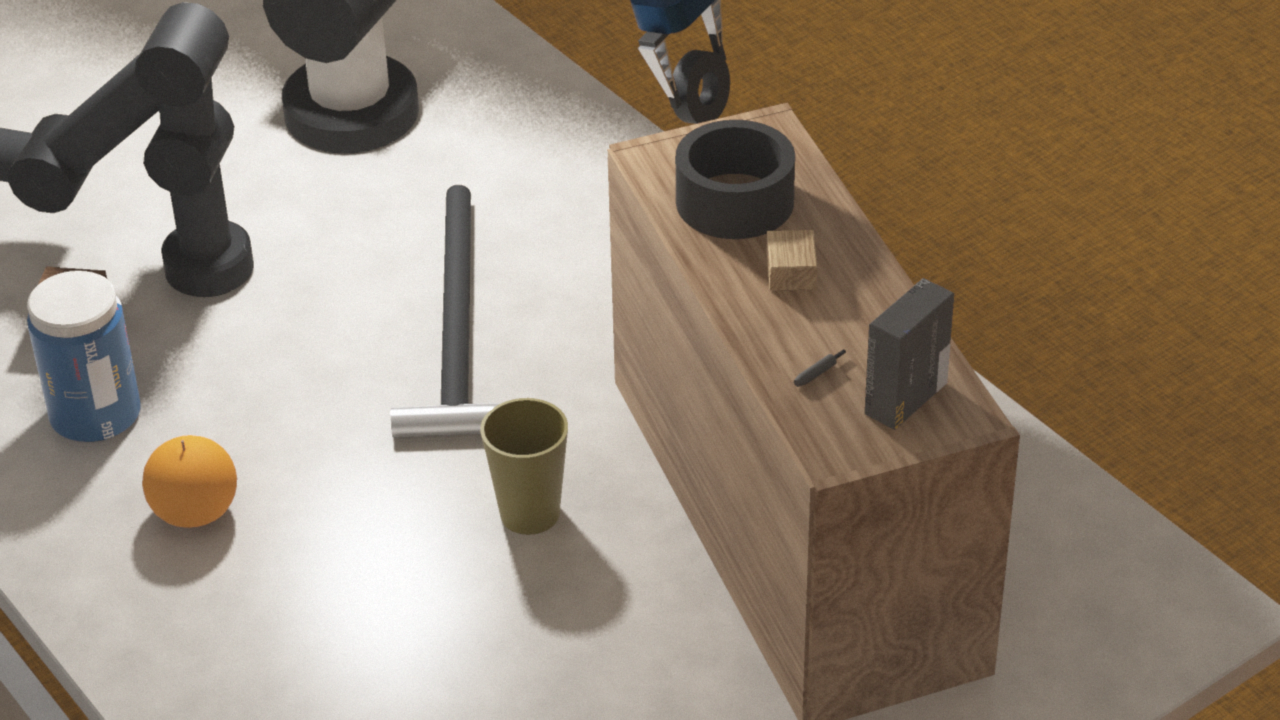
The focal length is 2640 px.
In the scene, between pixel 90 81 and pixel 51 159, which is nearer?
pixel 51 159

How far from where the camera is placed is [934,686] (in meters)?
2.108

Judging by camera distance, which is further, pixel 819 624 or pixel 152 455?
pixel 152 455

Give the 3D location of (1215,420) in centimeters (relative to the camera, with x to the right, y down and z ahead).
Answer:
(72.7, 7.6, 333.8)

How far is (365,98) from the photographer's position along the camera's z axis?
2.655m

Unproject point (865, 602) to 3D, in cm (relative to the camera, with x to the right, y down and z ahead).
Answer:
(17.1, 18.4, 201.0)

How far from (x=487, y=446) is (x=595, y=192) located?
48.5 centimetres

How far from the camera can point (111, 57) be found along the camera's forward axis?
9.173 ft

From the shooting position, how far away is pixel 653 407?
2.286m

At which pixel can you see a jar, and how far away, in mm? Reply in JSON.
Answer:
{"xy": [83, 356], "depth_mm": 2278}

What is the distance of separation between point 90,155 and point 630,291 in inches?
21.23

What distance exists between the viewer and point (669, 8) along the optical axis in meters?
2.401

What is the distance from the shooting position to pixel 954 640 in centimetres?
207.9

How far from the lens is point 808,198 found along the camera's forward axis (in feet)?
7.109

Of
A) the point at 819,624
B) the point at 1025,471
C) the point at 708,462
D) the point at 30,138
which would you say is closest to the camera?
the point at 819,624

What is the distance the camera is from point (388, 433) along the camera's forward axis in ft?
7.716

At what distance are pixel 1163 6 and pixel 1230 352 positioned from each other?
79.8 cm

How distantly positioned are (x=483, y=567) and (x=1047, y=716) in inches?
19.12

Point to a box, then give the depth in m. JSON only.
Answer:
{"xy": [908, 353], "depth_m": 1.918}
